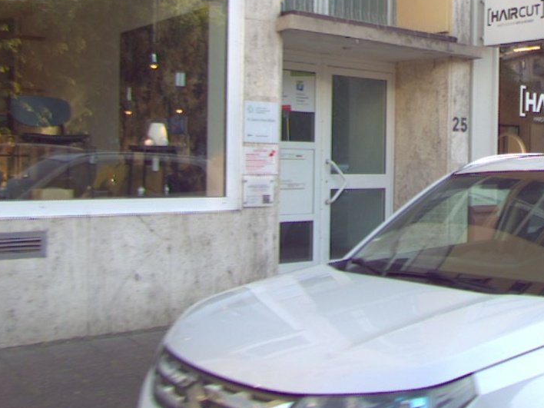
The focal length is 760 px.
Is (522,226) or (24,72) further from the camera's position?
(24,72)

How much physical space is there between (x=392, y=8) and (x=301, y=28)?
2114mm

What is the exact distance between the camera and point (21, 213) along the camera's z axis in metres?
5.75

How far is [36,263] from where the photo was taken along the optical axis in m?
5.82

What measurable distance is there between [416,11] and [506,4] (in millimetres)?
1018

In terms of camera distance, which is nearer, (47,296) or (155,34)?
(47,296)

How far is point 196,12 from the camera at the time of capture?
24.5 feet

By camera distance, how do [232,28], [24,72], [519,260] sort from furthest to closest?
1. [24,72]
2. [232,28]
3. [519,260]

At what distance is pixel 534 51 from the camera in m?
15.8

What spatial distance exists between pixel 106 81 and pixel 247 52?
11.0ft

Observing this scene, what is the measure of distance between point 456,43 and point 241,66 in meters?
2.46

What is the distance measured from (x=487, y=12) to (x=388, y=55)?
3.92 feet

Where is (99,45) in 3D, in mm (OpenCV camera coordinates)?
(-2073, -1866, 9652)

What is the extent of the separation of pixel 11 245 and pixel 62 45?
5717 millimetres

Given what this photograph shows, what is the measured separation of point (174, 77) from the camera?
26.1ft

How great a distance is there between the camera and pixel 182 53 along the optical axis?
304 inches

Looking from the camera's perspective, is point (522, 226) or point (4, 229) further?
point (4, 229)

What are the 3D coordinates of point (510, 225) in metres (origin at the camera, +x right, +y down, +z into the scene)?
(1.37, 0.12, 4.25)

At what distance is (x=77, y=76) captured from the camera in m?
10.3

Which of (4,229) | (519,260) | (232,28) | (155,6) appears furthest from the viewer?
(155,6)

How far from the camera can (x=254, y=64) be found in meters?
6.68

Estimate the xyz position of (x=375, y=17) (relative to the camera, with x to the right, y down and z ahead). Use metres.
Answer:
(1.01, -1.74, 7.26)

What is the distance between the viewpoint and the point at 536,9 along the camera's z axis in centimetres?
754
